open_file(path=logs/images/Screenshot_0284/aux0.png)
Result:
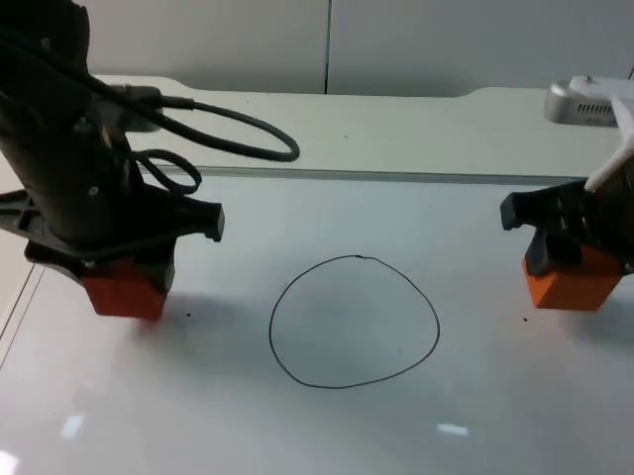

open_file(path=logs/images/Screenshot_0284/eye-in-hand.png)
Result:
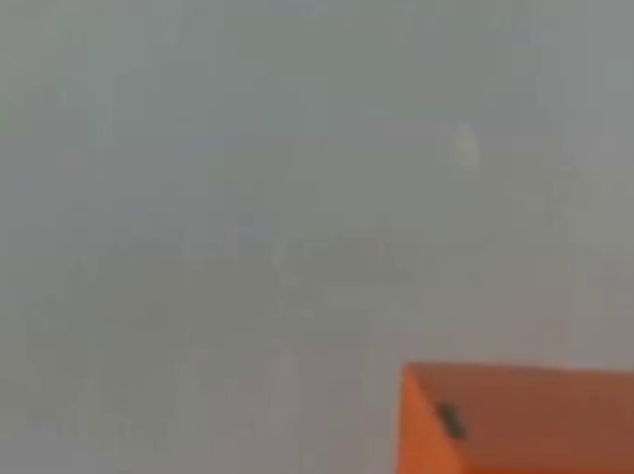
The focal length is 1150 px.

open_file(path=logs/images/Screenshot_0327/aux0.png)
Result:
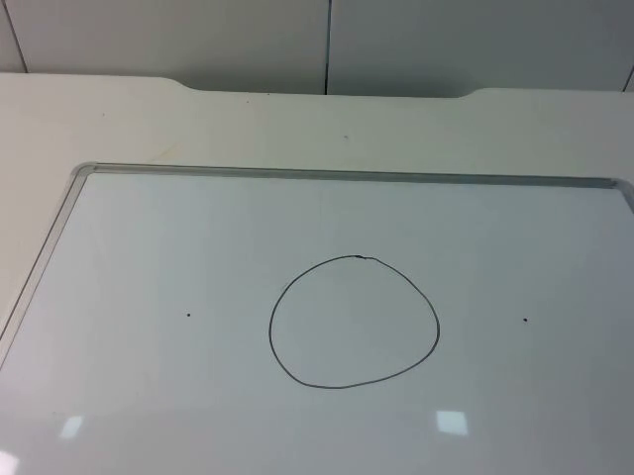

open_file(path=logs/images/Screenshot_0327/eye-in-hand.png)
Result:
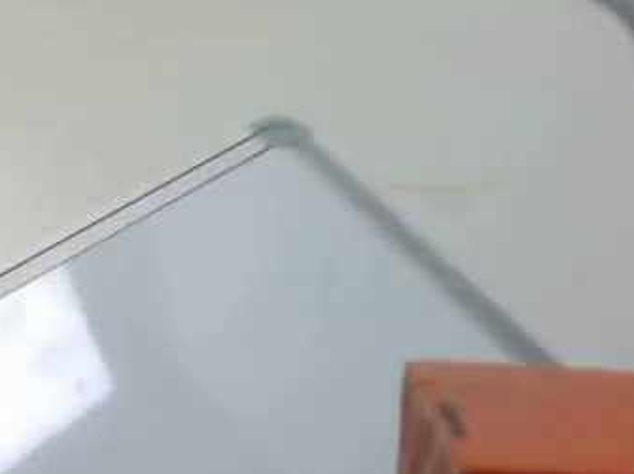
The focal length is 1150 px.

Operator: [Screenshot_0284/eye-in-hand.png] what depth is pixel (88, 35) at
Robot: 18.4cm
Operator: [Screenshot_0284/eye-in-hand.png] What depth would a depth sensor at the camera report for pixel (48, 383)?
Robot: 18.2cm
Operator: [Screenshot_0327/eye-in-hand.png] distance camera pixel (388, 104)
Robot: 61.8cm
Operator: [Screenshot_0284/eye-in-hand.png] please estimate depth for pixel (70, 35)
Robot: 18.4cm
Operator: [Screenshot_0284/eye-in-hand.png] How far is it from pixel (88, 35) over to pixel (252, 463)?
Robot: 7.3cm
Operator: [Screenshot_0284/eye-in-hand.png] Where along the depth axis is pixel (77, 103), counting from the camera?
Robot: 18.3cm
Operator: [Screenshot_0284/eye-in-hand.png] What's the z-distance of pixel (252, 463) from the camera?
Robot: 18.0cm
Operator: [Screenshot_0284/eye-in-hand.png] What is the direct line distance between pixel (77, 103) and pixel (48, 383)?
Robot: 4.5cm
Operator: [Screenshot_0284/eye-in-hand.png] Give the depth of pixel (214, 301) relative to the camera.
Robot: 18.1cm
